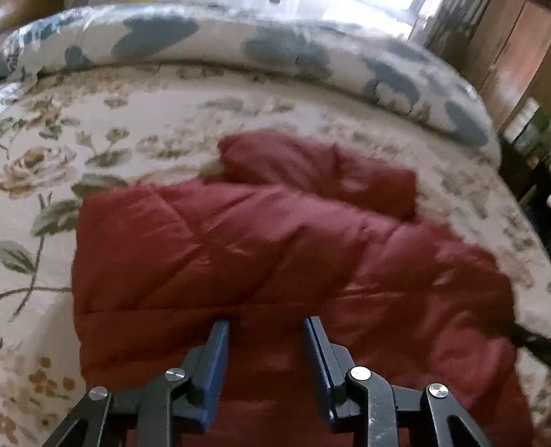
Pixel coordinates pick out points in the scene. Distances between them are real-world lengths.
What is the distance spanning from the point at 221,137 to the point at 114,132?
0.16 metres

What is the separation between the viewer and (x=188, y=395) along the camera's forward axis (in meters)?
0.07

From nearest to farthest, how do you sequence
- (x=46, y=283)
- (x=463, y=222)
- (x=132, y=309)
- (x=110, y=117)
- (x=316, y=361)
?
(x=316, y=361)
(x=132, y=309)
(x=46, y=283)
(x=110, y=117)
(x=463, y=222)

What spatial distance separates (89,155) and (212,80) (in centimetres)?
32.8

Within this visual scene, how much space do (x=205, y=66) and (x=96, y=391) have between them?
68.0 cm

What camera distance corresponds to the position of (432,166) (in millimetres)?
527

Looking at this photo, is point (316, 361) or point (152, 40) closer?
point (316, 361)

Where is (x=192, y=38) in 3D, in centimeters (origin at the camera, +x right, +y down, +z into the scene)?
(-18.9, -45.6, 51.5)

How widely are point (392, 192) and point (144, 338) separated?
283 mm

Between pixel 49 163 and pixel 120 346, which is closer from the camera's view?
pixel 120 346

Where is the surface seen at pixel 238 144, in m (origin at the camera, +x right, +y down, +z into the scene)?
(-0.039, -0.087, 0.285)

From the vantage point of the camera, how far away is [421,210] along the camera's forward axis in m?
0.39

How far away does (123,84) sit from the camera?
16.82 inches

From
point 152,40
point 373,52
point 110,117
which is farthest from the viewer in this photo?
point 373,52

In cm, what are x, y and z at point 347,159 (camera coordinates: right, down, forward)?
(8.1, -7.4, 29.3)

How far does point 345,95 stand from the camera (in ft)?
2.14

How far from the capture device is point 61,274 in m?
0.18

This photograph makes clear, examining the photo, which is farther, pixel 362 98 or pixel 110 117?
pixel 362 98

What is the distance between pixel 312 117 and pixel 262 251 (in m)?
0.43

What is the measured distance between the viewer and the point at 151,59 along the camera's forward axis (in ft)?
1.72

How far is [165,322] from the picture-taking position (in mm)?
107

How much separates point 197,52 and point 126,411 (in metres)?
0.70

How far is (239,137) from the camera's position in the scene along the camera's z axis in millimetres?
294
